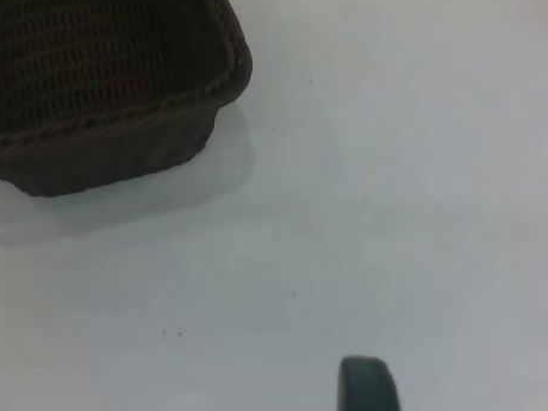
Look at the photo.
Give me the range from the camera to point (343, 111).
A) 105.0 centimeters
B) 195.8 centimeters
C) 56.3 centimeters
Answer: C
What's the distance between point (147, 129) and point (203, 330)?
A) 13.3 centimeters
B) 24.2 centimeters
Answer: A
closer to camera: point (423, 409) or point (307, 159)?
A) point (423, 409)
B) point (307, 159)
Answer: A
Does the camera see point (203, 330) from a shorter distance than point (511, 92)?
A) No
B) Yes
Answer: B
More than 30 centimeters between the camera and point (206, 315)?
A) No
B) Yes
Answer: B
